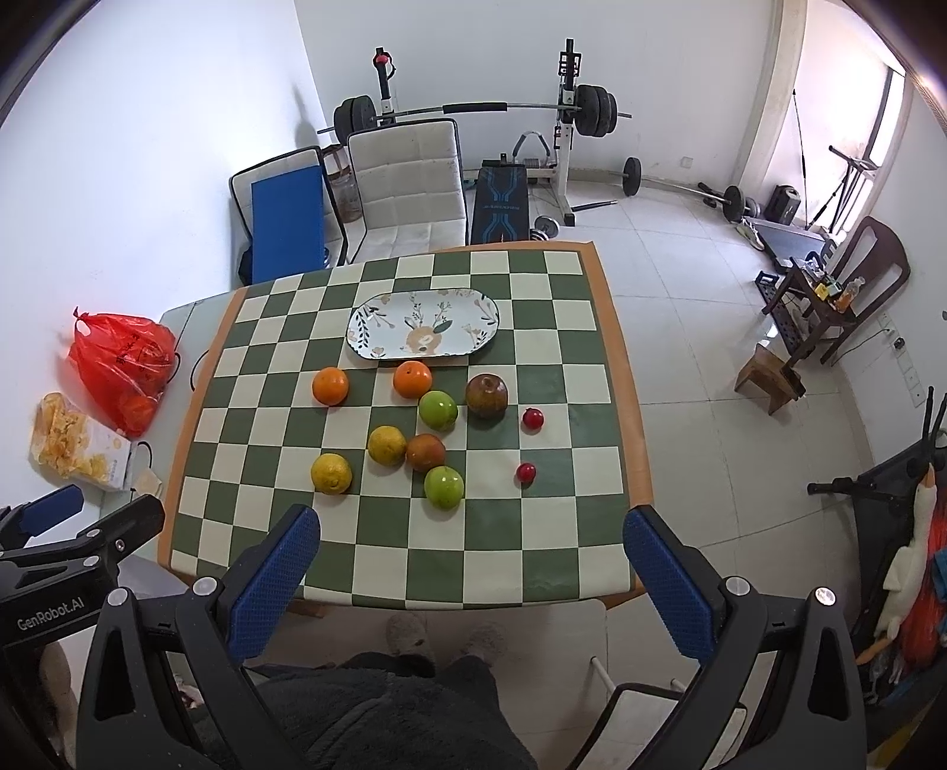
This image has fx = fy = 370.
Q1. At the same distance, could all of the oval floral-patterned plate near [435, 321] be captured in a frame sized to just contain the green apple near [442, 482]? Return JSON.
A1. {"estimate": "no"}

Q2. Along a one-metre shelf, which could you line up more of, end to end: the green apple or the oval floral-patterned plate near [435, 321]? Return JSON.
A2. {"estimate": "the green apple"}

